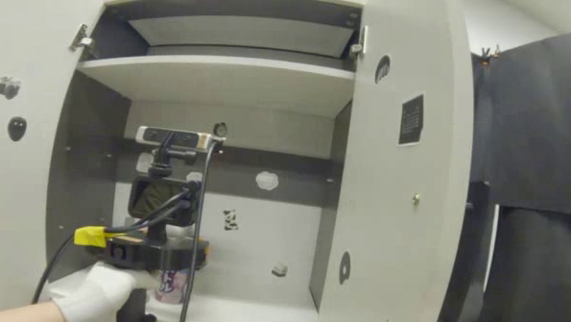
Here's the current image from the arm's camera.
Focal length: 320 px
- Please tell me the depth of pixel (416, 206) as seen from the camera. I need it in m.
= 0.187
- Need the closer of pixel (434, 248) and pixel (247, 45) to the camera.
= pixel (434, 248)
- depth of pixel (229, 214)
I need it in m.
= 0.673
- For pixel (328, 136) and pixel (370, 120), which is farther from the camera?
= pixel (328, 136)
